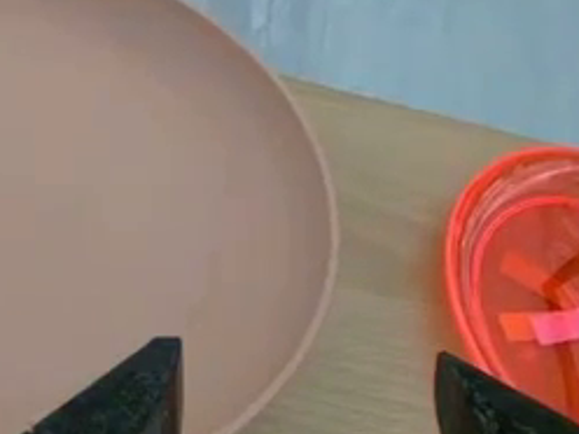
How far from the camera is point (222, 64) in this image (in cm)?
26.6

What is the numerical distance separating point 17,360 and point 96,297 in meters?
0.03

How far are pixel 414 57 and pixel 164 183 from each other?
0.781 ft

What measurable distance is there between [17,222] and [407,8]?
312 mm

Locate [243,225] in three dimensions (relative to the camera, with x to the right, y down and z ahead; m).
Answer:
(-0.015, 0.003, 0.245)

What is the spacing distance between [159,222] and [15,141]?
0.06m

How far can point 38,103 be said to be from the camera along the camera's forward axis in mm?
252

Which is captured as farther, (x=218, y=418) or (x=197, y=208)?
(x=197, y=208)

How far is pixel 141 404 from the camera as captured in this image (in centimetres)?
8.2

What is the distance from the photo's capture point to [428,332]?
28.7 centimetres

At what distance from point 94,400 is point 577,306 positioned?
268mm

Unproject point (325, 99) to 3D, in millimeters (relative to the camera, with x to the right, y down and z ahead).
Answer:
(15, -52, 339)

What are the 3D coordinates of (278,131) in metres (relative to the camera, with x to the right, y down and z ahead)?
(-0.004, -0.028, 0.256)

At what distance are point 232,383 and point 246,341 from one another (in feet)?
0.05

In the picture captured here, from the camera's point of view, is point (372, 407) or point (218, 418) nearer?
point (218, 418)

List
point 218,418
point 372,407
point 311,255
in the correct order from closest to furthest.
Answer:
point 218,418 → point 311,255 → point 372,407

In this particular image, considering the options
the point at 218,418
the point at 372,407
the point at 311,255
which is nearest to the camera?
the point at 218,418

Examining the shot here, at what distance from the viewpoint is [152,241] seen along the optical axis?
0.782ft

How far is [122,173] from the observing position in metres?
0.25

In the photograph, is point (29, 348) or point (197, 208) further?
point (197, 208)

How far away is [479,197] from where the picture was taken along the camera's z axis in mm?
315

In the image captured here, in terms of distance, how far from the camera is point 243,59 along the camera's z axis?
0.868 ft

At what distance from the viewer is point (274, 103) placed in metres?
0.26
